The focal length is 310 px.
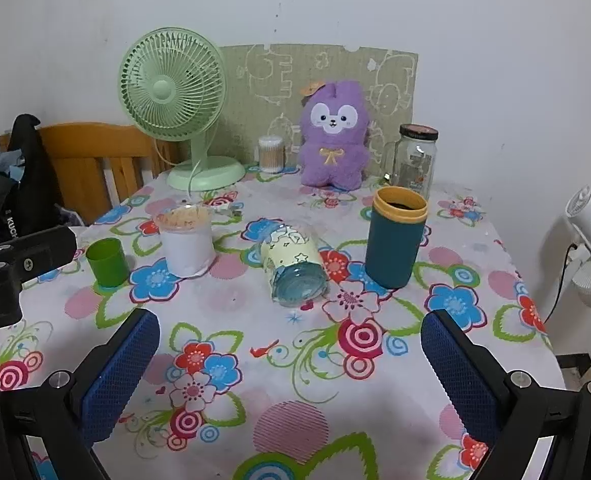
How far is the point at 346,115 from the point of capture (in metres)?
0.558

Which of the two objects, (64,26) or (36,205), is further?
(36,205)

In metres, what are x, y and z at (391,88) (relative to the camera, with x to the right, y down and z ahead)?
(0.201, -0.311, 0.573)

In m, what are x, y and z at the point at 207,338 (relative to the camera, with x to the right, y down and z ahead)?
(-0.088, 0.100, 0.296)

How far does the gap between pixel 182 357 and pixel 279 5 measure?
0.656 metres

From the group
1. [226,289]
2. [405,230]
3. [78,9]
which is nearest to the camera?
[405,230]

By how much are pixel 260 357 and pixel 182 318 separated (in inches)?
3.97

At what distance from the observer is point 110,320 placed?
30.4 cm

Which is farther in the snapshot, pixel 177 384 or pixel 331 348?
pixel 331 348

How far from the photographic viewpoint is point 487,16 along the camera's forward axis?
0.432 meters

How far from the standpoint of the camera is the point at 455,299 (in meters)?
0.339

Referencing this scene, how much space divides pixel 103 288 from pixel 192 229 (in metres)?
0.150

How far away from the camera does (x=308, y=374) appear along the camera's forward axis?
26.4 centimetres

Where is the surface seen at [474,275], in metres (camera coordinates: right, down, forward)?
(0.245, 0.051, 0.376)

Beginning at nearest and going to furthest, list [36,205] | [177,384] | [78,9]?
[177,384]
[78,9]
[36,205]

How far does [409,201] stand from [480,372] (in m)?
0.291

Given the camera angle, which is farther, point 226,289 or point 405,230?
point 226,289

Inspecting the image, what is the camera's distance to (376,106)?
1.968 feet

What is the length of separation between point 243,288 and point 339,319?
11.7 cm

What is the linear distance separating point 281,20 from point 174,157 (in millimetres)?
421

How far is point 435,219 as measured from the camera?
50.8 cm

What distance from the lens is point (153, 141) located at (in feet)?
2.304

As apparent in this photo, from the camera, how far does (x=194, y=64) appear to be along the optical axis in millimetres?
442
